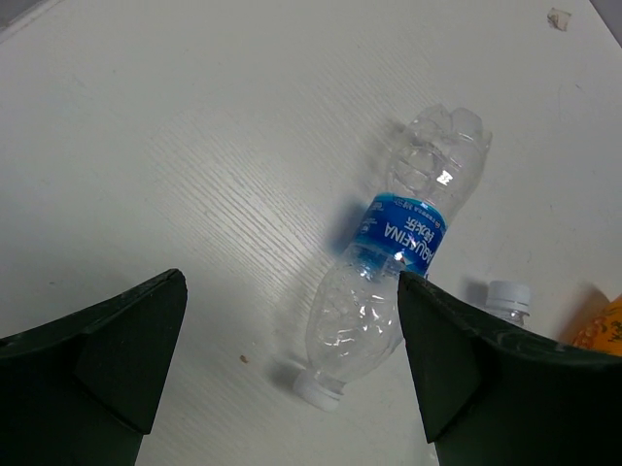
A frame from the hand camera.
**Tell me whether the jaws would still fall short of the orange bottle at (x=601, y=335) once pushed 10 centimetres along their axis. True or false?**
false

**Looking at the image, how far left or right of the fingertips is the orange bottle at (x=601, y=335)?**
right 26.3 centimetres

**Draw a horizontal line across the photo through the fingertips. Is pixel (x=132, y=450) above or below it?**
below

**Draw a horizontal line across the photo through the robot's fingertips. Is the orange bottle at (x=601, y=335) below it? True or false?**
true

